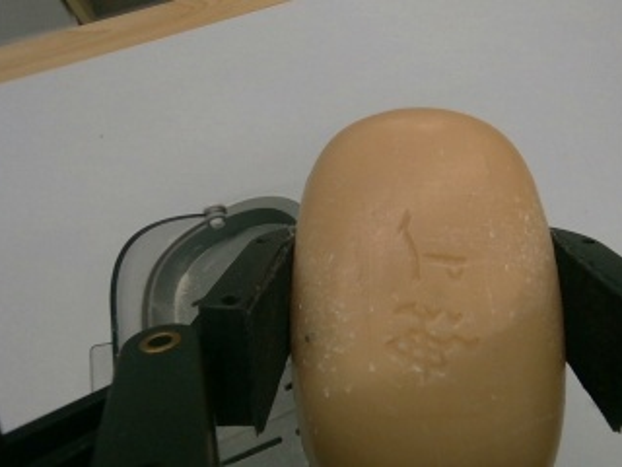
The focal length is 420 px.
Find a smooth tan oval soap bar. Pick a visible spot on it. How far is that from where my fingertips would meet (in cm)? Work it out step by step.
Where the fingertips would meet: at (411, 261), depth ≈ 11.4 cm
Smooth tan oval soap bar: at (428, 333), depth ≈ 7.1 cm
Ahead = object depth - fingertip depth = 7.1 - 11.4 = -4.3 cm
Right of the fingertips ≈ -0.1 cm
Down from the fingertips ≈ 0.9 cm
Straight-line distance = √(ahead² + right² + down²) = √((-4.3)² + (-0.1)² + 0.9²) = 4.4 cm
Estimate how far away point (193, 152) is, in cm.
25.6
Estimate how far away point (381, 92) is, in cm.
28.1
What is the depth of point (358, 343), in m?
0.073
